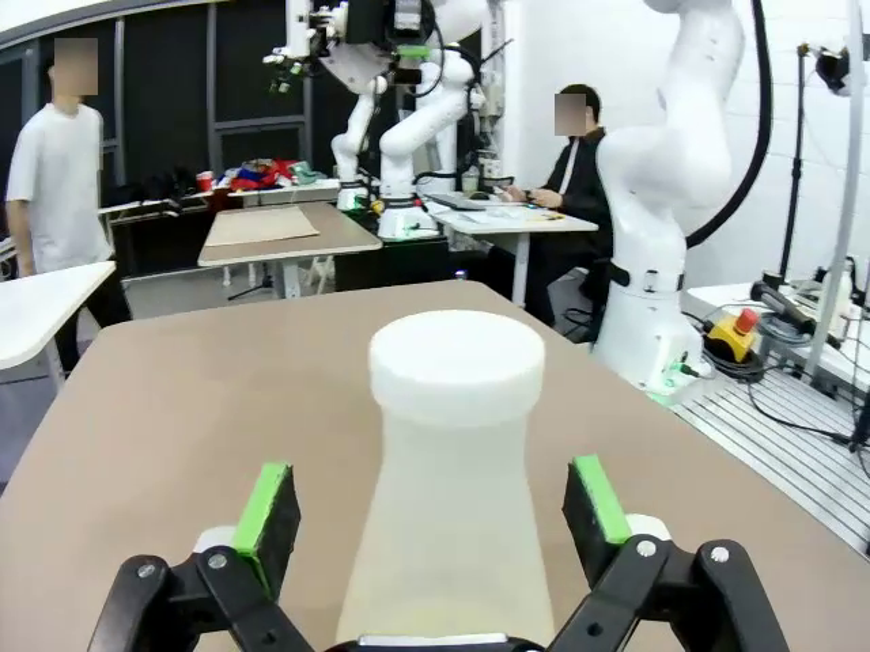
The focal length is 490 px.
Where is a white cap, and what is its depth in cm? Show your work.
Position in the image: (449, 367)
Edges: (370, 369), (543, 369)
Span in pixels = 543 − 370 = 173 px
Actual span ≈ 4.7 cm
Distance from the camera = focal length × actual span / span in pixels = 490 × 4.7 / 173 = 13.3 cm
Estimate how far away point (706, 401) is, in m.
0.69
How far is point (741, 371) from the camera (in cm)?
74.0
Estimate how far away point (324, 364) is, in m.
0.51
